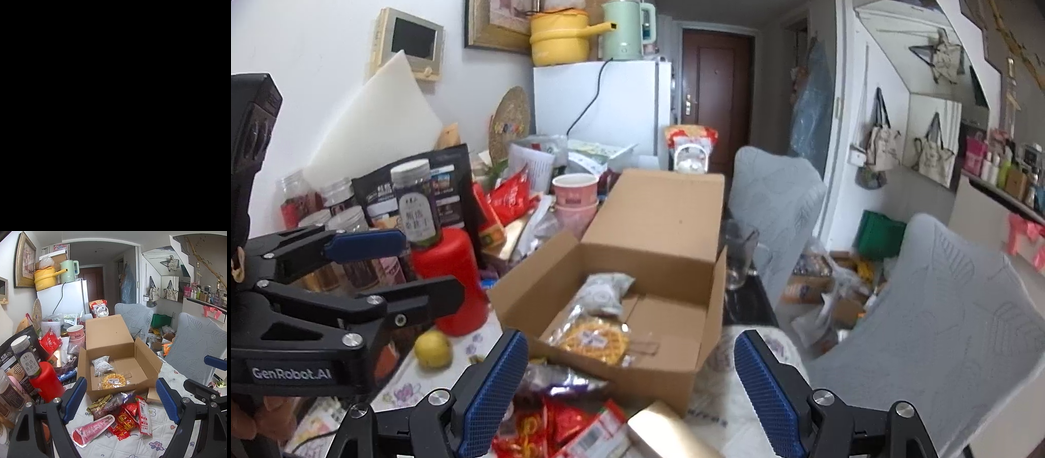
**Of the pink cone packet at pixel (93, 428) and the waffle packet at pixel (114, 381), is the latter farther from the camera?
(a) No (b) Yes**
(b)

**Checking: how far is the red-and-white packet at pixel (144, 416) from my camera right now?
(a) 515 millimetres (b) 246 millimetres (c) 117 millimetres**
(b)

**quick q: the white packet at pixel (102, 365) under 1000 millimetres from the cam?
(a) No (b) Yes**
(b)

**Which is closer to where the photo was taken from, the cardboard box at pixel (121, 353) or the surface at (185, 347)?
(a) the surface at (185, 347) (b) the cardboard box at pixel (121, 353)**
(b)

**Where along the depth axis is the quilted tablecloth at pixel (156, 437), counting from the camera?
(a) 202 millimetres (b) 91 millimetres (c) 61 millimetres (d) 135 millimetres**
(a)

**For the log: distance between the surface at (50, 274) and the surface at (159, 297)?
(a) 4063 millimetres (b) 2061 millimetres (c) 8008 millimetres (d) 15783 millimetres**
(b)

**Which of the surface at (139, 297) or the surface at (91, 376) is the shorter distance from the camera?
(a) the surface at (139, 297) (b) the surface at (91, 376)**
(b)

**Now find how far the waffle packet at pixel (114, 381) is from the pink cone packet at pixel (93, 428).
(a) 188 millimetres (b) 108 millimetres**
(a)

